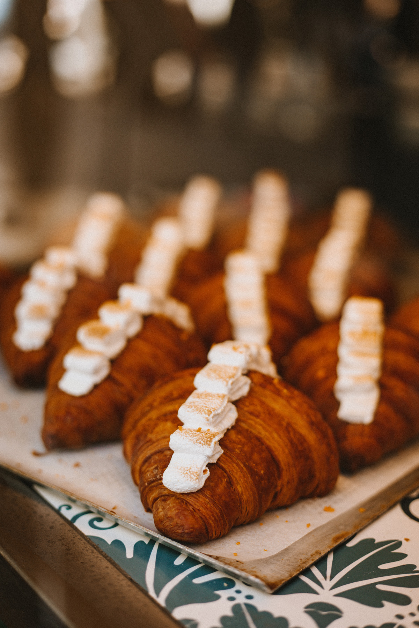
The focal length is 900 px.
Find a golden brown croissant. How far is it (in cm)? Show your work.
Pixel: (245, 464)
Endpoints: (132, 468), (334, 446)
Apparent size = √((334 − 132)² + (468 − 446)²) = 203 px
True size ≈ 11.0 cm
Distance = focal length × true size / apparent size = 900 × 11.0 / 203 = 48.8 cm
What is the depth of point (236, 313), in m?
0.630
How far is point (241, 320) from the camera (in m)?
0.625
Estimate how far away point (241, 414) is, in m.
0.493
